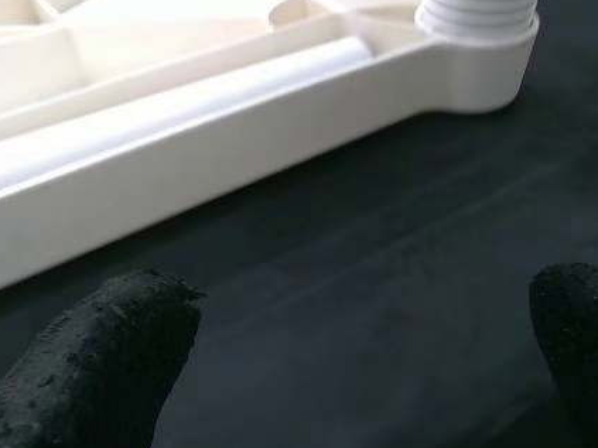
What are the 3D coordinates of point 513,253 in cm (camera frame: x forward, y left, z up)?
(19.7, -7.5, -1.0)

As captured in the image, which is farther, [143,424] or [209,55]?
[209,55]

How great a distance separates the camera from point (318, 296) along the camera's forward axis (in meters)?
0.188

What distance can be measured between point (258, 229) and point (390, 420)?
0.278ft

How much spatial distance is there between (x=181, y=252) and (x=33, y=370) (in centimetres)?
13.6

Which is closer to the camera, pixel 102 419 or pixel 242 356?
pixel 102 419

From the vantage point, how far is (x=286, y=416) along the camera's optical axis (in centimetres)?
15.8

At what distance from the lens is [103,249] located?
0.203 meters

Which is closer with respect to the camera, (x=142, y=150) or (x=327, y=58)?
(x=142, y=150)

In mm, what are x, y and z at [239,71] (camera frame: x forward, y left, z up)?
(235, 24, 62)

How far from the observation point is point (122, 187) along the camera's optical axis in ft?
0.632

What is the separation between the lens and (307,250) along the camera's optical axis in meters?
0.202

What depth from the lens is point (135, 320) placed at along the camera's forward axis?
0.259ft

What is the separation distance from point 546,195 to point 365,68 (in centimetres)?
8.6

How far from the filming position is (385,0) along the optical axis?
0.280 metres

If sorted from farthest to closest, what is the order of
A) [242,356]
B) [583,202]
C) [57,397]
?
1. [583,202]
2. [242,356]
3. [57,397]

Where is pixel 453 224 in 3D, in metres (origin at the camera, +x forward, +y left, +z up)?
(0.209, -0.057, 0.000)

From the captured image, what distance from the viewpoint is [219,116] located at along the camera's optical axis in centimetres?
20.0

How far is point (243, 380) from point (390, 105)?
5.36 inches

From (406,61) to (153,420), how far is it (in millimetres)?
193

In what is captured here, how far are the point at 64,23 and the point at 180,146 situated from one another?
0.120 m

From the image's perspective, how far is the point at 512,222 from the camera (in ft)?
0.684

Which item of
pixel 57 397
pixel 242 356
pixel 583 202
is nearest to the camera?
pixel 57 397
